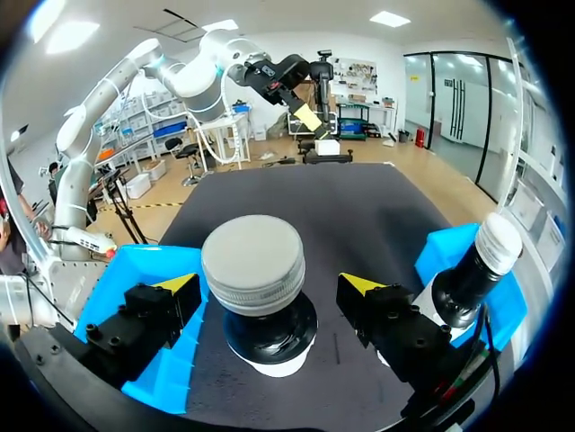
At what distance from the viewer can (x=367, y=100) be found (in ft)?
11.261

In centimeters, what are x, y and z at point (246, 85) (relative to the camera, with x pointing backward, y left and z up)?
(-33.3, 6.3, 26.1)

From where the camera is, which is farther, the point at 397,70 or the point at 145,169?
the point at 397,70

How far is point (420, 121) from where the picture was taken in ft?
9.881

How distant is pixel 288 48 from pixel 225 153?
8.768 ft

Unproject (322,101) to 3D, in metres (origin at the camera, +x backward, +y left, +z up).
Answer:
(-2.029, -0.558, 1.354)

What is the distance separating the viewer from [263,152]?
309.6 cm

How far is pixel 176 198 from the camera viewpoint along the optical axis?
6.736 ft

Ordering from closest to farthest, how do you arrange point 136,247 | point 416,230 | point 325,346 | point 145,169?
1. point 325,346
2. point 136,247
3. point 416,230
4. point 145,169

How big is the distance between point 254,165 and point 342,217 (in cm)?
243.7

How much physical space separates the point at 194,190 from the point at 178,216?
0.429ft

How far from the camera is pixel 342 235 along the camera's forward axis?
34.2 centimetres

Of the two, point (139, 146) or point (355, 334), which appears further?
point (139, 146)

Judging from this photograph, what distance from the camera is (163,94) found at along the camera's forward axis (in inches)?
118.30

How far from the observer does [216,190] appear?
52.3cm

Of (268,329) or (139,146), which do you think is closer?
(268,329)

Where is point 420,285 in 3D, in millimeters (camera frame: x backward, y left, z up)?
(-224, -230, -120)

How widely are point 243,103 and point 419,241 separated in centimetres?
383.5

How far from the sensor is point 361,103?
331.9cm

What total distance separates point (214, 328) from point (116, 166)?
5744 mm

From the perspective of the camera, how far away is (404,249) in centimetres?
29.0

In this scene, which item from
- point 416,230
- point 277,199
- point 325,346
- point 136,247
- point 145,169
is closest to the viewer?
point 325,346

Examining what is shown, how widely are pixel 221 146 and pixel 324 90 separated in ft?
5.518
